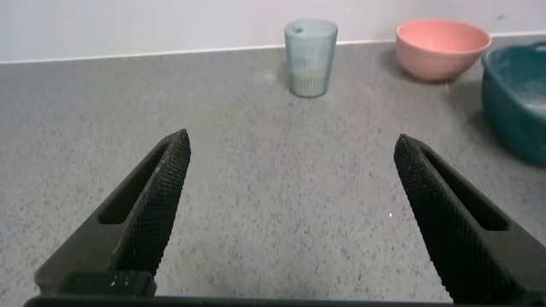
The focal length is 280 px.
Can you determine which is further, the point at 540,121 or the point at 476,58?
the point at 476,58

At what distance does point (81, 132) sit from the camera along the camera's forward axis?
455mm

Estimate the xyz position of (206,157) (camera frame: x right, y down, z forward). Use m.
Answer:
(-0.087, 0.007, 0.393)

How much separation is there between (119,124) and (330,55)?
369 millimetres

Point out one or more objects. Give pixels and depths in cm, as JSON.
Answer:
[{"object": "cup", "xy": [310, 58], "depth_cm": 43.0}]

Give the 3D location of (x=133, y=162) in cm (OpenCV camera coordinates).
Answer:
(-19.2, 1.4, 39.3)

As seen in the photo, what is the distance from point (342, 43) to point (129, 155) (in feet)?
1.678

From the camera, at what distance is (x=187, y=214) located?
0.324 meters

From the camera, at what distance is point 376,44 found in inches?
24.48

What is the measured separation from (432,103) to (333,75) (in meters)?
0.180

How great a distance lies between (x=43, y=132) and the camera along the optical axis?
46.2 centimetres

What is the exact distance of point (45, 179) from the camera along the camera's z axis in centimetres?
38.0

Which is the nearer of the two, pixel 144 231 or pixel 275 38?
pixel 144 231

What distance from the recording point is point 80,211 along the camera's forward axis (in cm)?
33.6

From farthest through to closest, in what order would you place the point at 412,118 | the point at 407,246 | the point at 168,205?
the point at 412,118, the point at 407,246, the point at 168,205

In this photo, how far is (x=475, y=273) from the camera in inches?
2.84

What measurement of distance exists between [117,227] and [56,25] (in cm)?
78.3

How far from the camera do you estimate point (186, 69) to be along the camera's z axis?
1.961 feet
